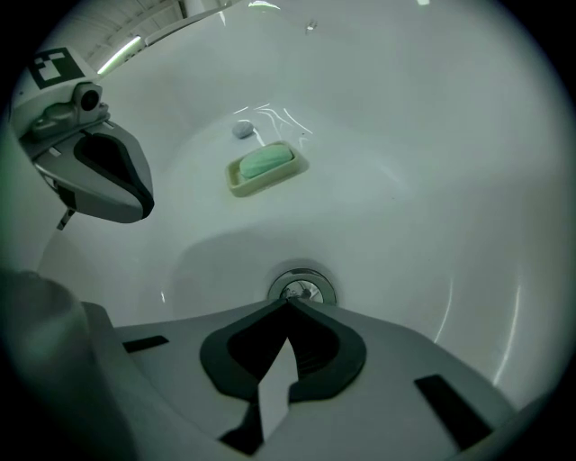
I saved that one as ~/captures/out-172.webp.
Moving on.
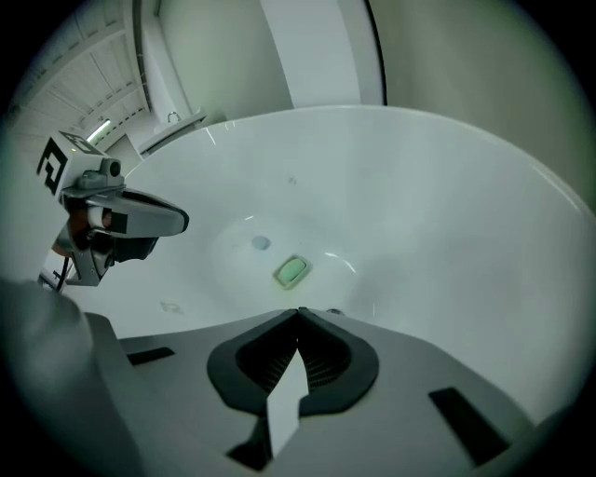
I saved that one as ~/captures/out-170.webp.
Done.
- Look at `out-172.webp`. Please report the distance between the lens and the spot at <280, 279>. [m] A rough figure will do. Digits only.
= 0.15
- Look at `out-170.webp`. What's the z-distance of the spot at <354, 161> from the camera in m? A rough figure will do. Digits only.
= 0.27
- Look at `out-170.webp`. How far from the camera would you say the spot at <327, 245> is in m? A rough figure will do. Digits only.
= 0.50
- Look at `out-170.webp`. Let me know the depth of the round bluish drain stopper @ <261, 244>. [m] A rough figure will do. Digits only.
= 0.58
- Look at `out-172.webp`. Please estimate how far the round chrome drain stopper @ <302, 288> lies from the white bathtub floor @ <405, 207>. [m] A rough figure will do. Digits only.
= 0.17
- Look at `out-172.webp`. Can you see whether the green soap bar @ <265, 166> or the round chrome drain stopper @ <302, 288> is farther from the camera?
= green soap bar
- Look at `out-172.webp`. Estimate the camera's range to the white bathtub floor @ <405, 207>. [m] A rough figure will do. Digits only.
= 0.15
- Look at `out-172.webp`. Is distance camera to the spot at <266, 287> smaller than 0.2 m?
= Yes.
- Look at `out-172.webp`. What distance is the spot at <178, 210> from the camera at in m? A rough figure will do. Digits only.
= 0.25
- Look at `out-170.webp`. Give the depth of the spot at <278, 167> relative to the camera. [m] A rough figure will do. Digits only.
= 0.45
